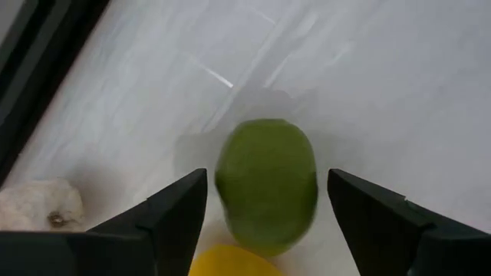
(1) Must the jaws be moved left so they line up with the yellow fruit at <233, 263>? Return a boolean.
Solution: true
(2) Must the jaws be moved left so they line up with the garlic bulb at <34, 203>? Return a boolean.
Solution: true
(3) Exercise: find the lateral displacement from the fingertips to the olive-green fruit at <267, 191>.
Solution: 0.3 cm to the left, more or less.
